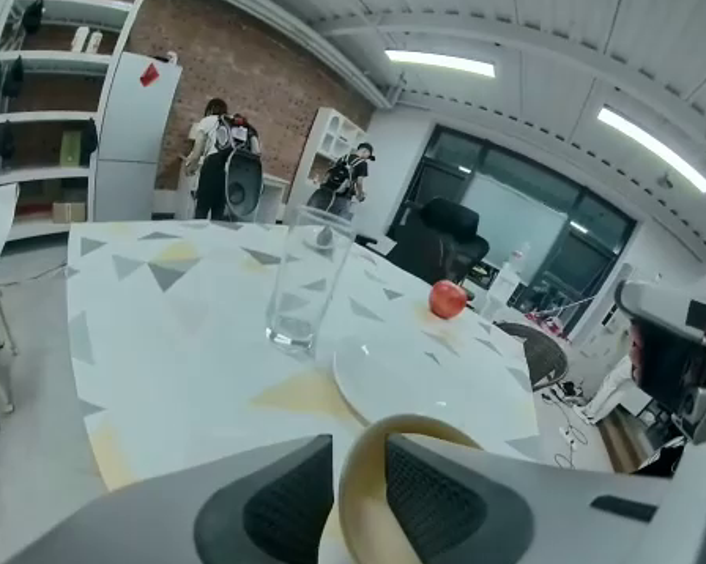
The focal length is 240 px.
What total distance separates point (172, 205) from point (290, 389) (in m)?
3.207

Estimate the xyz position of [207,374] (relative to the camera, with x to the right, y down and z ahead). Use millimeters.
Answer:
(-119, 71, 165)

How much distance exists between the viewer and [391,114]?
396.5cm

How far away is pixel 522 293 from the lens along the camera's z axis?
337.6 centimetres

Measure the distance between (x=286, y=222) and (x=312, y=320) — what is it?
12.408ft

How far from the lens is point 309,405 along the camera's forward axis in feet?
0.578

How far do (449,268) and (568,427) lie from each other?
2138 millimetres

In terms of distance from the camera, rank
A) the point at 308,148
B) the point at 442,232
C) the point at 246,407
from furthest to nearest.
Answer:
1. the point at 308,148
2. the point at 442,232
3. the point at 246,407

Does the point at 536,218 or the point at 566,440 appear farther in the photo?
the point at 536,218

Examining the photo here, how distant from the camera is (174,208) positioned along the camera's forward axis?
8.051ft

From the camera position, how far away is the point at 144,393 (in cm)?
12.6

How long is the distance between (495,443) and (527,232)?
13.661 feet

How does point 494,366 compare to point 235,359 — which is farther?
point 494,366

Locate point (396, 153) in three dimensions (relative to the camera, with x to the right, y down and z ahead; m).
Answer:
(0.740, -2.286, 4.011)

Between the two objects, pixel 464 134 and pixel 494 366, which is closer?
pixel 494 366

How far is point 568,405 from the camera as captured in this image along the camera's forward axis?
1.923m

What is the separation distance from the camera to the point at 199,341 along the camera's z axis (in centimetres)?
19.3

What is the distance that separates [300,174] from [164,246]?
3.576m

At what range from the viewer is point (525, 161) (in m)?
3.191

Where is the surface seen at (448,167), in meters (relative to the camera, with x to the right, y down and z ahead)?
(1.617, -2.023, 3.857)

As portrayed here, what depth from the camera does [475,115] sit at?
3.185 metres

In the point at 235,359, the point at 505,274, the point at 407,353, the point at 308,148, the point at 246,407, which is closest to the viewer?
the point at 246,407
